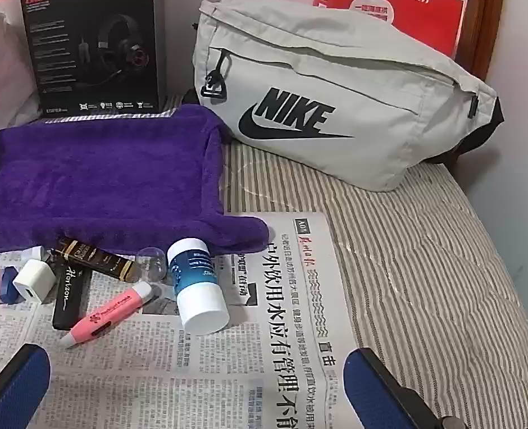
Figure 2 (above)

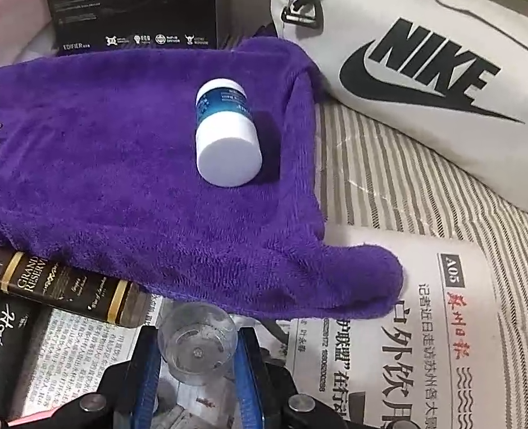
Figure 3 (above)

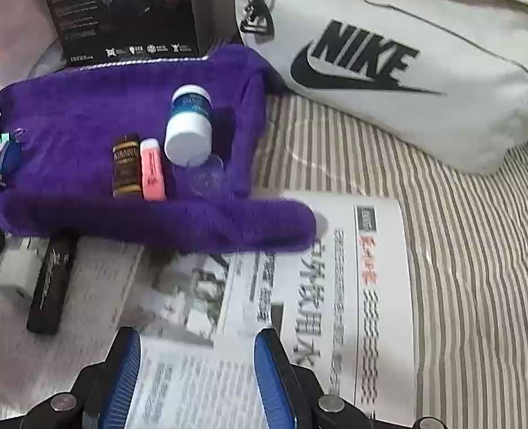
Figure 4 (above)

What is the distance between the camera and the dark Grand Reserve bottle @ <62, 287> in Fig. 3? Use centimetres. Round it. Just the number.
13
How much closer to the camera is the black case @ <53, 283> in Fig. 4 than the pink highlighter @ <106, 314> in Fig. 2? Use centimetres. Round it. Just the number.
5
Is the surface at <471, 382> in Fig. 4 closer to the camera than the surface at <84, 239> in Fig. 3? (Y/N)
N
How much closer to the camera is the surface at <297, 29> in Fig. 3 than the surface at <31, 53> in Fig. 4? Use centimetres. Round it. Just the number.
12
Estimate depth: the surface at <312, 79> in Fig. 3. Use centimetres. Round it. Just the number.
25
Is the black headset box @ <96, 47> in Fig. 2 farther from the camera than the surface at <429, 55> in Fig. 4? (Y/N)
Y
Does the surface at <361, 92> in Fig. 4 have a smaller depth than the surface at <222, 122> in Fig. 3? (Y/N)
N
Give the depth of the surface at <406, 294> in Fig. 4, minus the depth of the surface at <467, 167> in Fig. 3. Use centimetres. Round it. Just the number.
-5
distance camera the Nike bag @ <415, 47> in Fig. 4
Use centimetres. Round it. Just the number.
24
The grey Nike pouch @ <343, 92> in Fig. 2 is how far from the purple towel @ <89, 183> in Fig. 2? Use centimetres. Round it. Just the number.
31
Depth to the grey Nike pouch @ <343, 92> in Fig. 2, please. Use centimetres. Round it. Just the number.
38
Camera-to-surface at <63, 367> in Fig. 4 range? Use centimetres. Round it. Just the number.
16
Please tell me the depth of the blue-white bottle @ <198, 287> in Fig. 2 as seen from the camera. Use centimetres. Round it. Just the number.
25
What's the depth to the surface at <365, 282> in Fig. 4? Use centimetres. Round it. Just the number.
20
